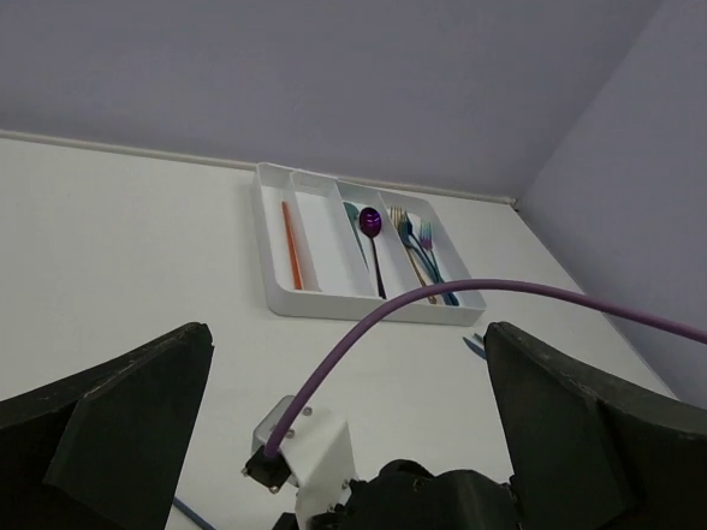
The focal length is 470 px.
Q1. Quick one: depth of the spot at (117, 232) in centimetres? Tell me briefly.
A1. The camera is 55.6 cm from the spot at (117, 232).

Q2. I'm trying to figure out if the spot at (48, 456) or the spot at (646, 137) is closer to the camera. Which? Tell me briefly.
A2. The nearer one is the spot at (48, 456).

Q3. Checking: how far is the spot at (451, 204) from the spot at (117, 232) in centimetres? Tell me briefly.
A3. I get 62.6 cm.

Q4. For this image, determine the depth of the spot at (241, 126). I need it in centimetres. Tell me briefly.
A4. That's 73.3 cm.

